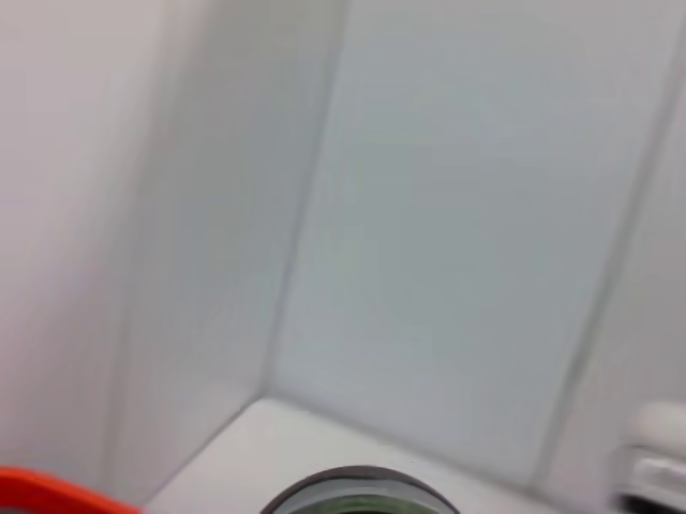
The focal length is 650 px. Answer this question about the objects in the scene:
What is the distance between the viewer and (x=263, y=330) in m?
0.826

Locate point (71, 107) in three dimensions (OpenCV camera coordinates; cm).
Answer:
(-16.1, -9.4, 40.0)

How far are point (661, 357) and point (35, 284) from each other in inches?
26.77

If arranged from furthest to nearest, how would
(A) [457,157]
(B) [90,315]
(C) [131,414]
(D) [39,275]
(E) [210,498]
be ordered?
(A) [457,157]
(E) [210,498]
(C) [131,414]
(B) [90,315]
(D) [39,275]

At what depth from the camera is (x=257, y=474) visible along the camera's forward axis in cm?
74.8

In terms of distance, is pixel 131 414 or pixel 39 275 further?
pixel 131 414

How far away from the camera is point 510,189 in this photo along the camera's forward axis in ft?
2.561

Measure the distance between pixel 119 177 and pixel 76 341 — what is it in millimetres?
121

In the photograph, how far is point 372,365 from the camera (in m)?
0.882

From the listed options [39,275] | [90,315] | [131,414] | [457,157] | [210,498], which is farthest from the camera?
[457,157]

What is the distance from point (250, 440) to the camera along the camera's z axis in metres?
0.809

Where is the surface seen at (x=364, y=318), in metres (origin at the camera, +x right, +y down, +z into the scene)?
(0.038, 0.076, 0.870)

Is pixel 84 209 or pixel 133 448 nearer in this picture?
pixel 84 209

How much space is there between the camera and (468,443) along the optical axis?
0.864 m

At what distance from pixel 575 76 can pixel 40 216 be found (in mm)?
587

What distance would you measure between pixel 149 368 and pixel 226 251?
14.3 centimetres

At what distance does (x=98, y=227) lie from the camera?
0.456 metres

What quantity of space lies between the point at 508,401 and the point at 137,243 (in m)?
0.533

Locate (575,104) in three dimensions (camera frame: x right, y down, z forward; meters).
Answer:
(0.269, -0.178, 0.742)

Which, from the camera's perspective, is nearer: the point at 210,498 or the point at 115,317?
the point at 115,317

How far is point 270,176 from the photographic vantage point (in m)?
0.706

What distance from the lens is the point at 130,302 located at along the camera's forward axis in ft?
1.707

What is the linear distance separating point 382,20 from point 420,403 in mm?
490
